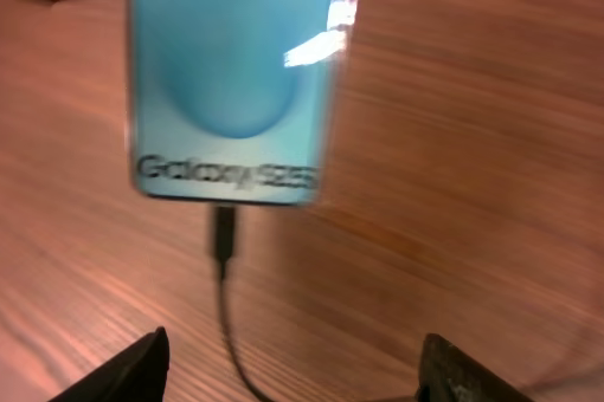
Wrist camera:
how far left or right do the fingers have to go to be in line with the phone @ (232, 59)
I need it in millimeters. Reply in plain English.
The lateral shift required before the jaws line up with the phone @ (232, 59) is 21 mm to the left.
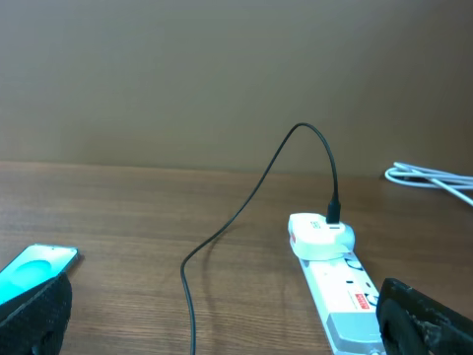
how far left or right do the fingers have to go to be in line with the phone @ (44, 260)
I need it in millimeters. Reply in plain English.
The lateral shift required before the jaws line up with the phone @ (44, 260) is 213 mm to the left.
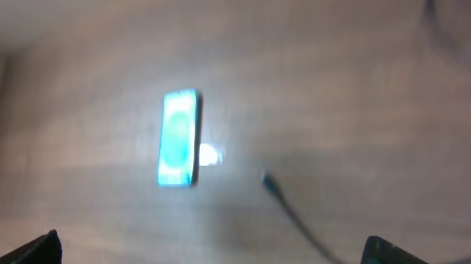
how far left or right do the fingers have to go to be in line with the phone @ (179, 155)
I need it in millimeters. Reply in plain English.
The lateral shift required before the jaws line up with the phone @ (179, 155) is 52 mm to the left.
